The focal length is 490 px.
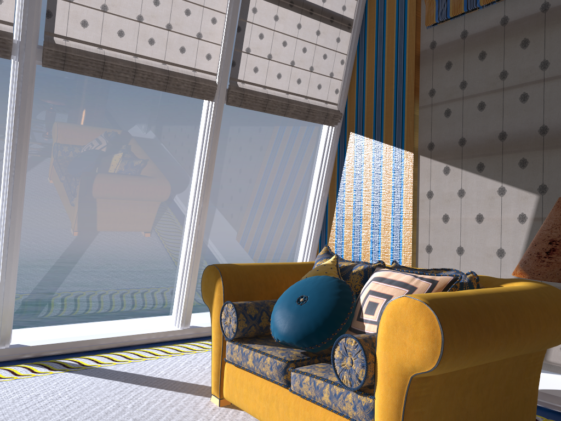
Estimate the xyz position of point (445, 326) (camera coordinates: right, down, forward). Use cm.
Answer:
(51, 37, 162)

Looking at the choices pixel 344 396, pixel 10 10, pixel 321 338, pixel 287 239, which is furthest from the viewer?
pixel 287 239

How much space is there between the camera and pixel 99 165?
24846 millimetres

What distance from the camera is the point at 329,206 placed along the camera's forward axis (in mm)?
5253

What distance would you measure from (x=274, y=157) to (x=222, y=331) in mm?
27247

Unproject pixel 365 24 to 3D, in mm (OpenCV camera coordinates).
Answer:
(754, -1939, 4943)

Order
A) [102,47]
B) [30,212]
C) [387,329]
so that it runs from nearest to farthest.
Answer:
1. [387,329]
2. [102,47]
3. [30,212]

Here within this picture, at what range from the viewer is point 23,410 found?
8.83 feet

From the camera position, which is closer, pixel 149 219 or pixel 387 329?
pixel 387 329

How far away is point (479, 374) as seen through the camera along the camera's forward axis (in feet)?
6.37

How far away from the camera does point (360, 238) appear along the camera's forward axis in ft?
16.0

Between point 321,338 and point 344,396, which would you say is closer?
point 344,396

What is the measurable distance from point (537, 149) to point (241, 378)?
2632 mm

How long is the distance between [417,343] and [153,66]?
123 inches

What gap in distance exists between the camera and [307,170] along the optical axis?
30401 mm

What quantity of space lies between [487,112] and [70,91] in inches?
969

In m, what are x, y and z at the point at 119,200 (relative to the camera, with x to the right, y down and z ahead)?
(-9.00, -0.77, 25.45)

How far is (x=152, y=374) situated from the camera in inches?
135

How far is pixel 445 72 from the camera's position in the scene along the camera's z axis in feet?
13.8

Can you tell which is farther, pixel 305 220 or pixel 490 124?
pixel 305 220

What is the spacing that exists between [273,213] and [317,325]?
27.4 metres

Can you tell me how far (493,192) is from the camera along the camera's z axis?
3796 millimetres

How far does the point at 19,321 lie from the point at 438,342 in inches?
1013
